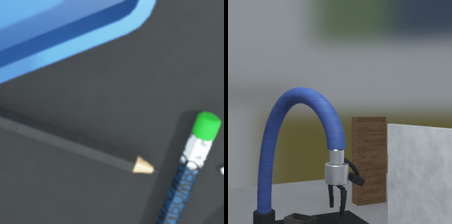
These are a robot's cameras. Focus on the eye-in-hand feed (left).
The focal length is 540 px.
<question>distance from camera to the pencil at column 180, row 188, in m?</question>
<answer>0.238 m</answer>
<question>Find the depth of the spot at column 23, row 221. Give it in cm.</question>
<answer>26.0 cm</answer>
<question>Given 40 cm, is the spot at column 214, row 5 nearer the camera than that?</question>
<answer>yes</answer>
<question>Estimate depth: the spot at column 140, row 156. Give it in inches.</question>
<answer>9.5 in</answer>
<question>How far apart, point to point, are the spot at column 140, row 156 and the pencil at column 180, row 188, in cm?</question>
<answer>2.3 cm</answer>
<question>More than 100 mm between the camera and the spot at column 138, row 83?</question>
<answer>yes</answer>
